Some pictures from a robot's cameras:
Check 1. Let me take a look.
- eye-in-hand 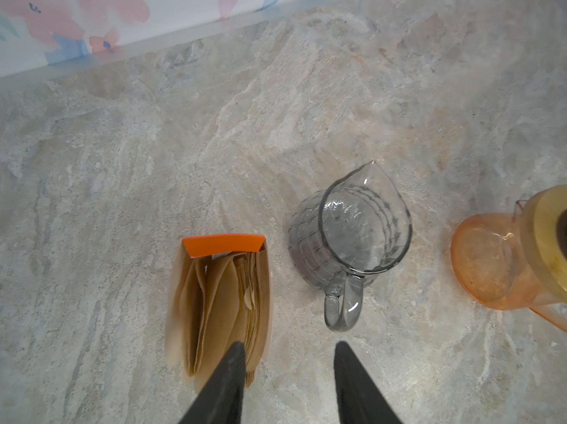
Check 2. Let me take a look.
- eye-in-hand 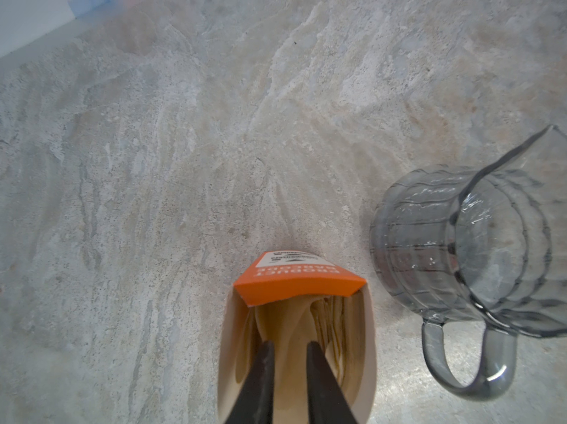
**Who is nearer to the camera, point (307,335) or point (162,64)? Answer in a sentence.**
It looks like point (307,335) is nearer.

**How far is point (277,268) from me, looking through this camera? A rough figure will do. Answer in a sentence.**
Point (277,268) sits about 10 cm away.

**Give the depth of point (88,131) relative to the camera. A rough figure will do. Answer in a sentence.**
The camera is 25 cm from point (88,131).

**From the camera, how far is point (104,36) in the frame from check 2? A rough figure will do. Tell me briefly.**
Roughly 25 cm from the viewpoint.

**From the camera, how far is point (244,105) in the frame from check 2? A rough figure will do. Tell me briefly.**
23 cm or so.

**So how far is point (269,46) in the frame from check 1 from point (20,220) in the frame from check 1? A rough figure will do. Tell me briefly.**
approx 36 cm

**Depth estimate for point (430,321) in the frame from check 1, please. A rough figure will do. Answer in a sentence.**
I'd say 26 cm.

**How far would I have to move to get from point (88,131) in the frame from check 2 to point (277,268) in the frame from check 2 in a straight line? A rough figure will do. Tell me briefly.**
About 26 cm, straight-line.

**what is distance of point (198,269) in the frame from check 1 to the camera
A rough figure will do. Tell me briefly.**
16 cm, roughly.

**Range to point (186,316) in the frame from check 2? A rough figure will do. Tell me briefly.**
About 21 cm.

